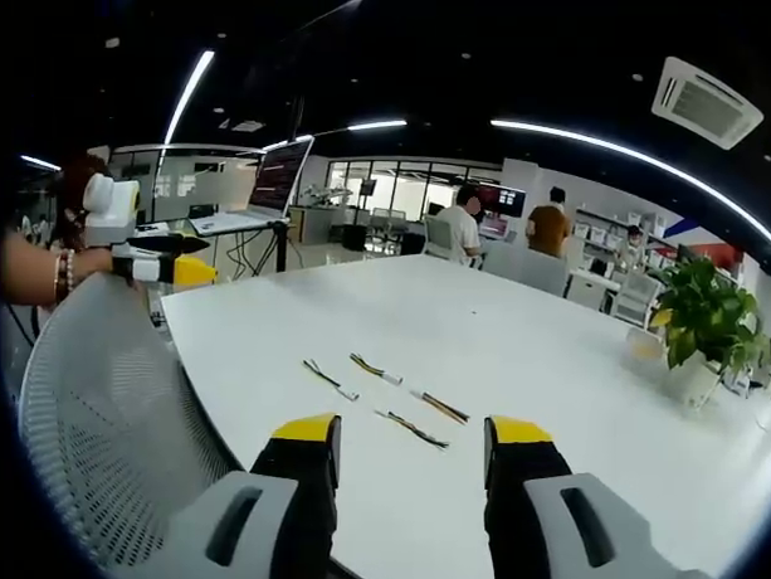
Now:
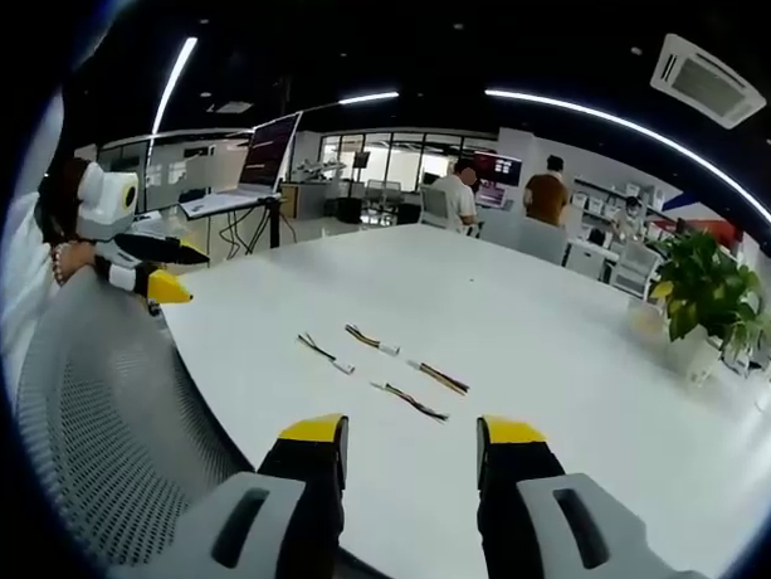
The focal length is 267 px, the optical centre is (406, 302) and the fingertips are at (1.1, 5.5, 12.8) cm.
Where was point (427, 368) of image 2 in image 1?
[429, 398]
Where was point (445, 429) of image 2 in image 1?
[446, 457]
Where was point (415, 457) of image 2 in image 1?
[415, 482]
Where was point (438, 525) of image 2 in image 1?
[436, 545]
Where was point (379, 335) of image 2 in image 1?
[381, 365]
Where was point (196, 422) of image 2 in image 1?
[201, 439]
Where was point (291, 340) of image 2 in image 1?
[295, 365]
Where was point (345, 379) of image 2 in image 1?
[349, 405]
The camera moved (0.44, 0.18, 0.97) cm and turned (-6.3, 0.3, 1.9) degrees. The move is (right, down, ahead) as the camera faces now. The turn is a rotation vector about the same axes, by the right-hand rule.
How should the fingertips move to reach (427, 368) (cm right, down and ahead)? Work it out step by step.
In image 1: (429, 398)
Lens distortion: small
With the camera's turn undone = (429, 398) rotated by (6.3, -0.3, -1.9) degrees = (429, 365)
Disparity in y = 365 - 368 = -3 px, too small to triangulate
Depth by eye ≈ 32.5 cm
Right of the camera ≈ 2.7 cm
Down from the camera ≈ 8.3 cm
Offset = (right, down, depth) - fingertips = (2.7, 8.3, 32.5) - (1.1, 5.5, 12.8) = (1.6, 2.8, 19.7) cm
If I closed now, would that point be between the fingertips? no
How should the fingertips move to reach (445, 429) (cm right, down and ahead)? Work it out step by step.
In image 1: (446, 457)
Lens distortion: too large to triangulate
Depth by eye ≈ 24.3 cm
Right of the camera ≈ 4.0 cm
Down from the camera ≈ 12.7 cm
Offset = (right, down, depth) - fingertips = (4.0, 12.7, 24.3) - (1.1, 5.5, 12.8) = (2.9, 7.2, 11.5) cm
If I closed now, would that point be between the fingertips? no
